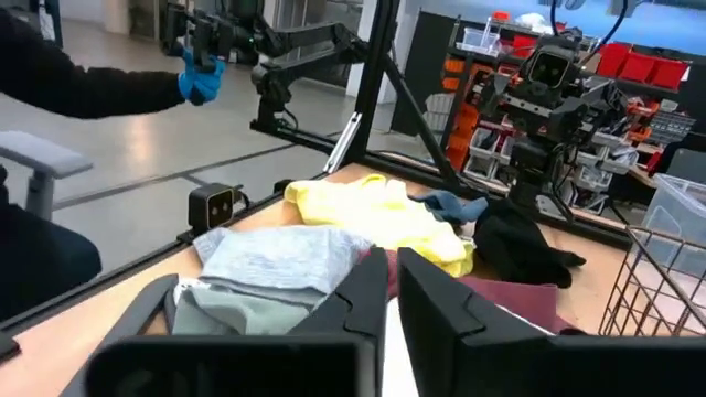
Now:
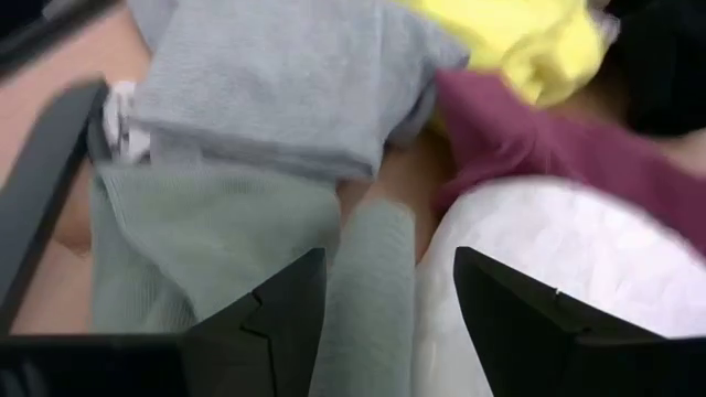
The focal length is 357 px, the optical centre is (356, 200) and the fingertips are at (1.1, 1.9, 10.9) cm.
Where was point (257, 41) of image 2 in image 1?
[265, 245]
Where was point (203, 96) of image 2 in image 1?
[237, 266]
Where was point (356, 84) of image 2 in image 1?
[316, 258]
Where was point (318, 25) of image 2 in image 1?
[296, 237]
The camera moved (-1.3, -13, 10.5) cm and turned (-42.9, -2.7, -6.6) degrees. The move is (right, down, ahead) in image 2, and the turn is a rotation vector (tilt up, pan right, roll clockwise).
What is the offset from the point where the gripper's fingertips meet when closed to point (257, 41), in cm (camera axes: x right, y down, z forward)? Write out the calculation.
Match in image 1: (265, 245)
Lens distortion: small
Corrected for the turn = (265, 245) rotated by (42.9, 2.7, 6.6) degrees = (277, -69)
Shift in y = -69 - 41 = -110 px
Pixels from centre = -69 - 200 = -269 px
Depth = (focal length · move down - pixels from centre · move ahead) / shift = (357 · (-13) - (-269) · 10.5) / (-110) = (-4641 - (-2824.5)) / (-110) = -1816.5 / (-110) = 16.5 cm
Right of the camera = (x - centre x) · depth / focal length = (257 - 356) · 16.5 / 357 = -4.6 cm
Down from the camera = (y - centre y) · depth / focal length = (41 - 200) · 16.5 / 357 = -7.3 cm
Offset = (right, down, depth) - fingertips = (-4.6, -7.3, 16.5) - (1.1, 1.9, 10.9) = (-5.7, -9.2, 5.6) cm
Between the fingers? no
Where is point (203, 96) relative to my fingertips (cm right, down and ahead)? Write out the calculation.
Match in image 1: (237, 266)
Lens distortion: small
Corrected for the turn = (237, 266) rotated by (42.9, 2.7, 6.6) degrees = (247, -42)
Shift in y = -42 - 96 = -138 px
Pixels from centre = -42 - 200 = -242 px
Depth = (focal length · move down - pixels from centre · move ahead) / shift = (357 · (-13) - (-242) · 10.5) / (-138) = (-4641 - (-2541)) / (-138) = -2100 / (-138) = 15.2 cm
Right of the camera = (x - centre x) · depth / focal length = (203 - 356) · 15.2 / 357 = -6.5 cm
Down from the camera = (y - centre y) · depth / focal length = (96 - 200) · 15.2 / 357 = -4.4 cm
Offset = (right, down, depth) - fingertips = (-6.5, -4.4, 15.2) - (1.1, 1.9, 10.9) = (-7.6, -6.3, 4.3) cm
Between the fingers? no
